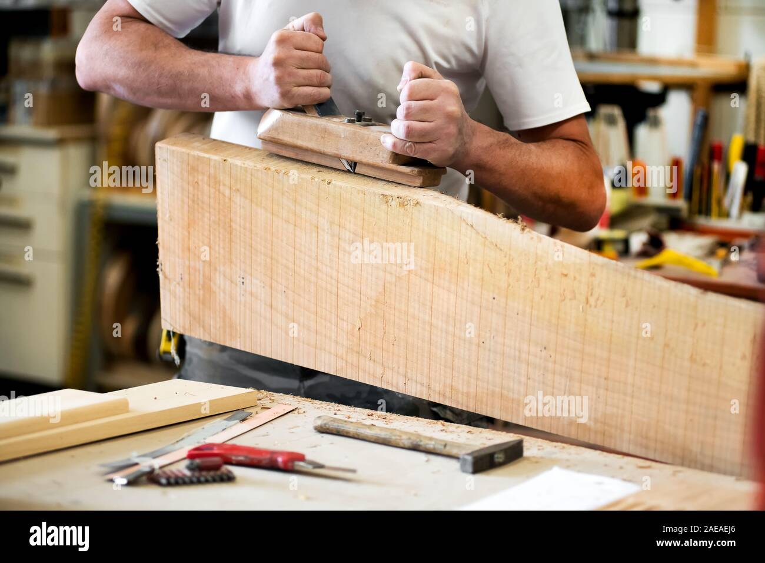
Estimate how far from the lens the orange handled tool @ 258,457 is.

157.6 cm from the camera.

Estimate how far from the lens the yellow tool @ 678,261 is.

301.9 cm from the camera.

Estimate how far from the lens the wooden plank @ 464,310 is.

172.4 cm from the camera.

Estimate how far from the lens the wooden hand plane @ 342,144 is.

180.5 cm from the camera.

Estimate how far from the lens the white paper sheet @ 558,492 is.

152.5 cm from the camera.

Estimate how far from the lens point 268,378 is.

200.8 cm from the camera.

